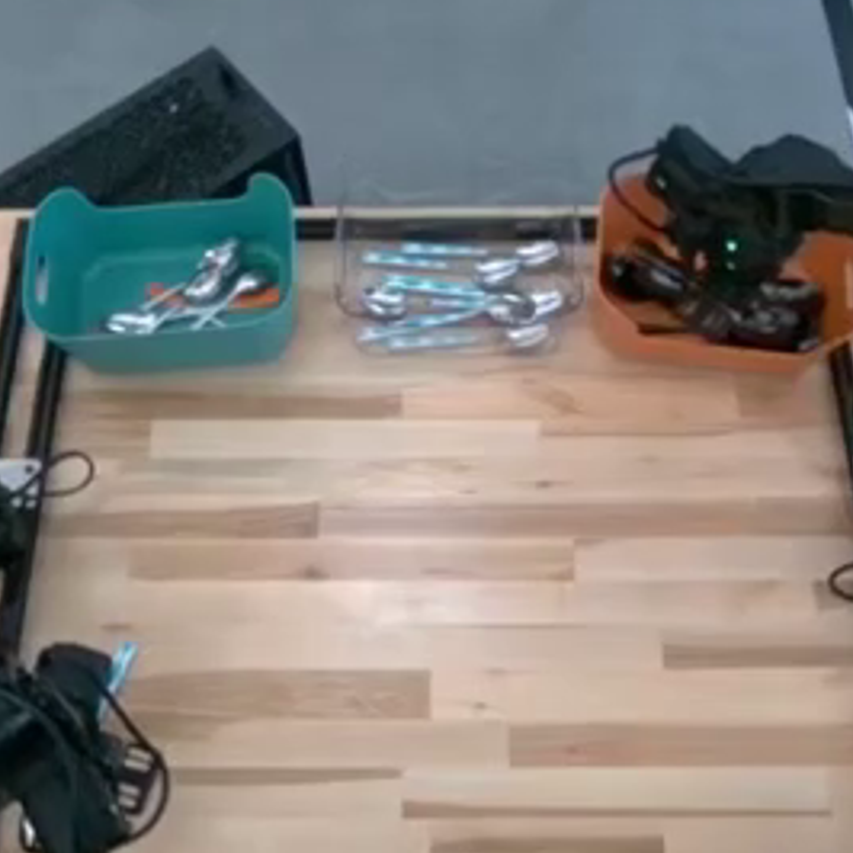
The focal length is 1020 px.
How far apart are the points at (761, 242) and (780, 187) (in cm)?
8.0
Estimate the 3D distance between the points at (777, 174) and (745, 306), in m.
0.22
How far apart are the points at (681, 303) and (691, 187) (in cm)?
13.6
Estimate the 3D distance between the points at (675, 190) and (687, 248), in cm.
8.7
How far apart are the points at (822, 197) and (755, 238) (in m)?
0.09
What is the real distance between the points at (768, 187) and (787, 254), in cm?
8.4
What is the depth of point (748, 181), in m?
0.82
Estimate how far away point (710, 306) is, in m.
0.99
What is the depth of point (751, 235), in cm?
87.7
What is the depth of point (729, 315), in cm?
98.3
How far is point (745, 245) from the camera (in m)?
0.88
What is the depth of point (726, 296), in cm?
100.6
